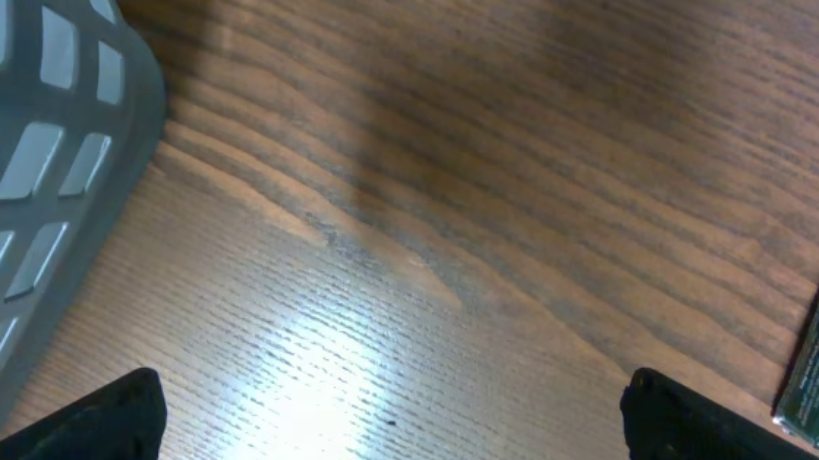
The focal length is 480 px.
Is the gripper currently to the right of the dark green ointment box near x=813, y=416, so that it must move left? Return a boolean.
Answer:
False
Would a 100 mm advance of the TCP along its approach vector fall short of the dark green ointment box near x=813, y=416? Return a boolean.
Answer:
False
In the wrist camera image, does the gripper need to move up or down to point straight at the dark green ointment box near x=813, y=416?
Answer:
Down
